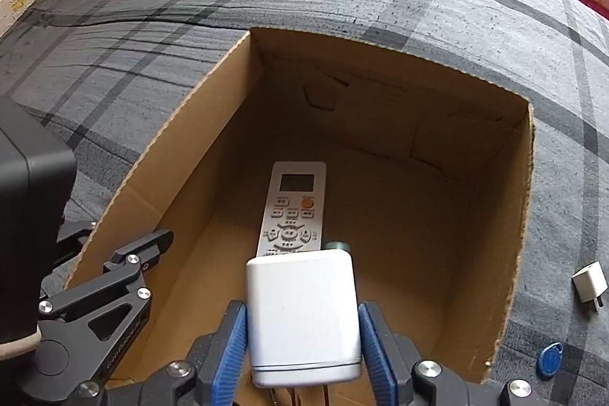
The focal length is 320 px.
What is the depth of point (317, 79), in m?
0.23
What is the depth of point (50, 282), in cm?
25.1
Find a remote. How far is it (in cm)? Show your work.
Location: (291, 221)
Endpoints: (265, 207), (323, 211)
Size in the image = √((323 - 265)² + (211 - 207)²) = 58 px
Actual size ≈ 4.6 cm
Distance from the camera = focal length · actual size / size in the image = 320 · 4.6 / 58 = 25.4 cm
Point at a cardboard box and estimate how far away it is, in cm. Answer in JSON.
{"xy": [426, 149], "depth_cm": 24.8}
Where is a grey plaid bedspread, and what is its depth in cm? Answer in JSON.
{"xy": [111, 48], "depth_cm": 41.6}
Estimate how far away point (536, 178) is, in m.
0.26
